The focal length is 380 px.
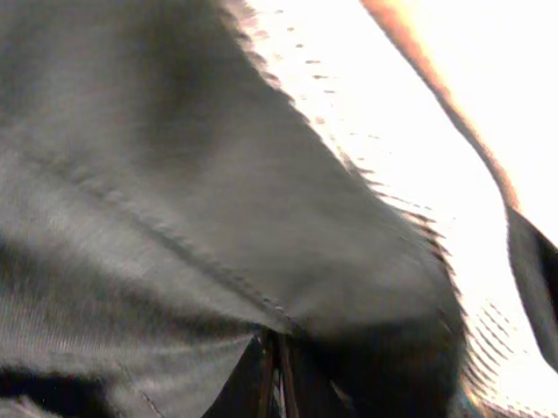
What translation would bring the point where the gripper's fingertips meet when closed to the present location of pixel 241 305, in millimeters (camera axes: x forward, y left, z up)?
(3, 11, 10)

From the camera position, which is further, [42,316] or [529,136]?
[42,316]

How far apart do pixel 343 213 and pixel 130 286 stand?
2.35 inches

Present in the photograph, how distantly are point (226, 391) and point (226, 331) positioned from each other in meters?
0.038

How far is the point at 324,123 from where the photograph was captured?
8.4 cm

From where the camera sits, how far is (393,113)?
0.264ft

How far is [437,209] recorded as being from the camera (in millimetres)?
84

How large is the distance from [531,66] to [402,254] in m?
0.047

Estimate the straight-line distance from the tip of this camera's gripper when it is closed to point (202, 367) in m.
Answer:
0.027

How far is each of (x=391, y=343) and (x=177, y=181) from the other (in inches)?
2.65

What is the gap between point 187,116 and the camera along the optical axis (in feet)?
0.290

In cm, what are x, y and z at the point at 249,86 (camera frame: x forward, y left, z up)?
(8.5, 0.7, 2.7)

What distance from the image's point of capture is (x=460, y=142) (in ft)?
0.265

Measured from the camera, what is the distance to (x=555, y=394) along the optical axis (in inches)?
3.69

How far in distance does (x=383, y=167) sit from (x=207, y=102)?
0.043 m

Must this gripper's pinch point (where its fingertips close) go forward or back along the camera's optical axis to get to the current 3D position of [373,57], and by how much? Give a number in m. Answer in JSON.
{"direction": "back", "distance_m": 0.017}

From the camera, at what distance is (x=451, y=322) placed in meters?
0.092

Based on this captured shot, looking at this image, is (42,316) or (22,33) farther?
(42,316)

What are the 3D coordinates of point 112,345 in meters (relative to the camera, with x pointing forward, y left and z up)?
(0.107, 0.047, -0.039)

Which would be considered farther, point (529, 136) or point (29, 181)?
point (29, 181)

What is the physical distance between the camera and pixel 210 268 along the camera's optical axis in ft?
0.318

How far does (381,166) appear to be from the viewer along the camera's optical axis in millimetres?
84

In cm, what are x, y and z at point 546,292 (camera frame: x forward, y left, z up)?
(8.9, -6.5, -2.0)

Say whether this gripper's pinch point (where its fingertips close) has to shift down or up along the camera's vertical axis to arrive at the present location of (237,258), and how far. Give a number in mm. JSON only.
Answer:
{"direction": "up", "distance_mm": 22}

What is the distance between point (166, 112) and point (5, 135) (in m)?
0.041
